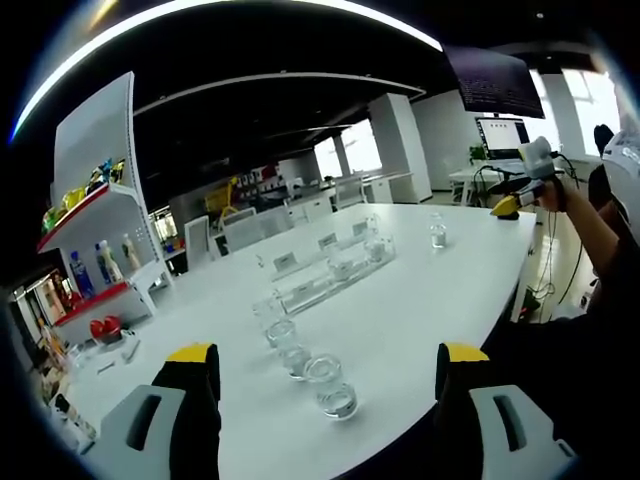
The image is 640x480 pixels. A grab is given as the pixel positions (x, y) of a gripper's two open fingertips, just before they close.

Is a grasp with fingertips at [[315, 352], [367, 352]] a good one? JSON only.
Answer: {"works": false, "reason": "misses"}

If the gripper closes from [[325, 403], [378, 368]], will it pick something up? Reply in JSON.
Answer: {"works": false, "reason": "slips"}

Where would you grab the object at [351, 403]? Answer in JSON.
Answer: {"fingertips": [[304, 396], [355, 374]]}

